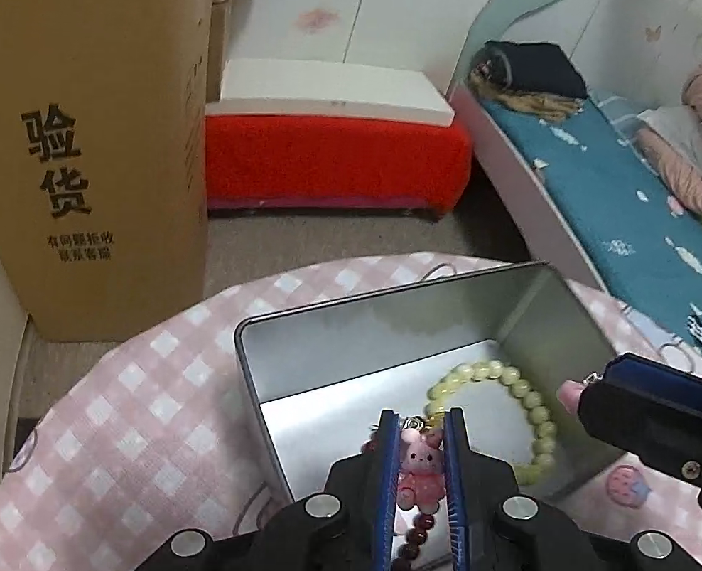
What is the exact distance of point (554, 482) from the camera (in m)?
0.18

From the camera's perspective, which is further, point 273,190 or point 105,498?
point 273,190

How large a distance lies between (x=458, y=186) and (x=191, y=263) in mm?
831

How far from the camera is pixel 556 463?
0.19 meters

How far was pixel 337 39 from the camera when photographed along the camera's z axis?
123.4 centimetres

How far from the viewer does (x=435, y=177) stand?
1.27 metres

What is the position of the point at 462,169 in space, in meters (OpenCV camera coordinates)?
(0.326, -0.353, 1.265)

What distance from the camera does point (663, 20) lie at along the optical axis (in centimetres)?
116.3

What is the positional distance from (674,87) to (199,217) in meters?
1.94

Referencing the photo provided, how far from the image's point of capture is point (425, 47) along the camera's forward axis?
1287 millimetres

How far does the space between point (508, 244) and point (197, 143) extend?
105.7 cm

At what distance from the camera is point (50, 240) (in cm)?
71.9

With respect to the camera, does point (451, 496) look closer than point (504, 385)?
Yes

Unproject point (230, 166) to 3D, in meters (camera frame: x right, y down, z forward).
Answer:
(-0.327, -0.315, 1.117)

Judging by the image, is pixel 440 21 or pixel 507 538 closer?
pixel 507 538

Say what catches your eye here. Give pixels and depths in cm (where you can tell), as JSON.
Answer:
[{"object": "green bead bracelet", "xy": [520, 392]}, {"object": "open tin", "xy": [366, 328], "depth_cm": 17.5}, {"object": "pink bunny charm", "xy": [418, 470], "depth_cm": 11.1}, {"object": "pink checked table", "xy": [139, 434], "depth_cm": 17.6}]

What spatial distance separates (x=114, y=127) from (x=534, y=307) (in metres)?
0.67

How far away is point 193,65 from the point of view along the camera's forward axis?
66.2cm
